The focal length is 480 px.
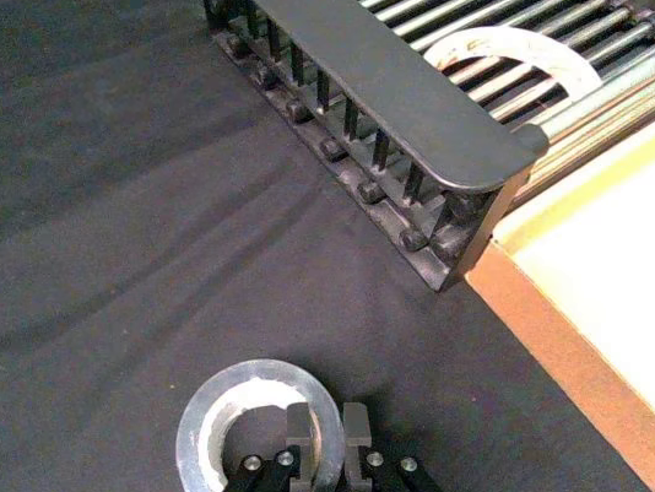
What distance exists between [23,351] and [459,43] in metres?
0.27

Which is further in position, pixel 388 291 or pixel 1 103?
pixel 1 103

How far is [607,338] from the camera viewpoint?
8.05 inches

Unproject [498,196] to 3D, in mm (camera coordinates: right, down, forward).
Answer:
(53, -15, 152)

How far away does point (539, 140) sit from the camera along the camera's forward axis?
0.16 meters

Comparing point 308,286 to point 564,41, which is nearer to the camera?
point 308,286

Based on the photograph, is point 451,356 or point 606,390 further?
point 451,356

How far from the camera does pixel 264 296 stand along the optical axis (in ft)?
0.71

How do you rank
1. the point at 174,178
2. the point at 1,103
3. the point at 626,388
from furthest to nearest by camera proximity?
the point at 1,103, the point at 174,178, the point at 626,388

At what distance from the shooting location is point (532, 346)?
7.91 inches

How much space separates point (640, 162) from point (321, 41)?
16.9 cm

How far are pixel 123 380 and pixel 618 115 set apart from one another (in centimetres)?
22.3

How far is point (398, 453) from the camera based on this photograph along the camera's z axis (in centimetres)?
18.2

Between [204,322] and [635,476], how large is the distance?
180 millimetres

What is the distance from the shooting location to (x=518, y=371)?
0.20 m

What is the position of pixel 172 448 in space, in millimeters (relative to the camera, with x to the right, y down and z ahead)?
(-61, 79, 182)

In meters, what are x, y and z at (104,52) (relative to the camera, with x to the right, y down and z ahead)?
(-0.137, -0.120, 0.297)

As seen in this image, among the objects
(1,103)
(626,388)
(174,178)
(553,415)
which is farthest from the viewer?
(1,103)

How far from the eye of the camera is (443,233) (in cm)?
19.5

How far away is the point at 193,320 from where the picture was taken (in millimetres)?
209

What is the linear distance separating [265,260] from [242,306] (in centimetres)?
2.5

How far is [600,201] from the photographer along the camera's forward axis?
23.8cm

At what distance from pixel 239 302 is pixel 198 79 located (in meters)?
0.15
